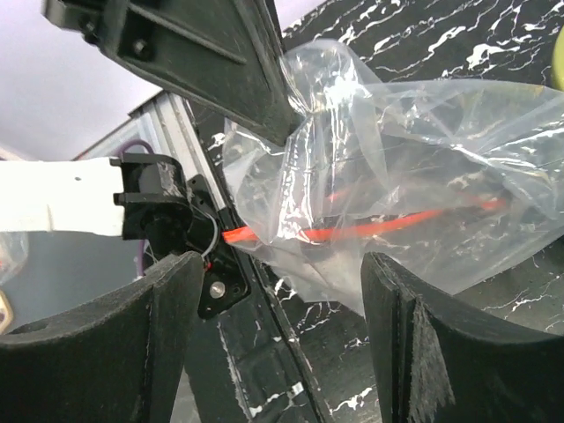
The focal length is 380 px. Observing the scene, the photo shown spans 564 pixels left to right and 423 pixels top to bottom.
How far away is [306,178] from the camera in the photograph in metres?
0.155

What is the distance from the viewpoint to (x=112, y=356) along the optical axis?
0.252ft

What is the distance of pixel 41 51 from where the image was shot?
54.0cm

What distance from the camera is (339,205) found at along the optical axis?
0.516ft

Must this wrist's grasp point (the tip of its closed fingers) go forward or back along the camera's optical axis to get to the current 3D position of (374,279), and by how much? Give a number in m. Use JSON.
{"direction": "back", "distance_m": 0.025}

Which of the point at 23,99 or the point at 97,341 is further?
the point at 23,99

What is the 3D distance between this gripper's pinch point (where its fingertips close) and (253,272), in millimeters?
305

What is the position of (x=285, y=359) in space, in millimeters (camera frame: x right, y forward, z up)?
(5, 391, -152)

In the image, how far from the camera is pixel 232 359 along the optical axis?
415mm

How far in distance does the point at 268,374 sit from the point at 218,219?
196 mm

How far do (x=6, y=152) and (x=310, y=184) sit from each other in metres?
0.674

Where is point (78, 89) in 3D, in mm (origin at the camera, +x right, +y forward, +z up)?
(-311, 601, 187)

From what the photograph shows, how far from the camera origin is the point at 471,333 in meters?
0.064

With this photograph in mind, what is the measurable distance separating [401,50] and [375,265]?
0.452 m

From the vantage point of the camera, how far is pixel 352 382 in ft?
1.163

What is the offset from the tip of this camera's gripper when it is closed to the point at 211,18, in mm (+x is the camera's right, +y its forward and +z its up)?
(-28, 4, 95)

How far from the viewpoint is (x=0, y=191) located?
1.058 feet

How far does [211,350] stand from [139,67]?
344 mm

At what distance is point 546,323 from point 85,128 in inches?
27.36

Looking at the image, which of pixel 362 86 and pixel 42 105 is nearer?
pixel 362 86

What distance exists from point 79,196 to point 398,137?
300 mm

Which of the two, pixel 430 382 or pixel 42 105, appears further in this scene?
pixel 42 105

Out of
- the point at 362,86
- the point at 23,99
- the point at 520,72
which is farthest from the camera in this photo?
the point at 23,99

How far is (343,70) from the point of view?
147mm

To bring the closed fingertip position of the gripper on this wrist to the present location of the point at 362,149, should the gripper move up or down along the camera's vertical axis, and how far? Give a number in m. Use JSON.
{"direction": "up", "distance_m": 0.043}

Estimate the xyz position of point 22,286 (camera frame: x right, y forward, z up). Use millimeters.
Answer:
(-403, 610, -118)

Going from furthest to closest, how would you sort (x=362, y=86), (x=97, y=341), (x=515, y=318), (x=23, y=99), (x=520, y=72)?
(x=23, y=99), (x=520, y=72), (x=515, y=318), (x=362, y=86), (x=97, y=341)
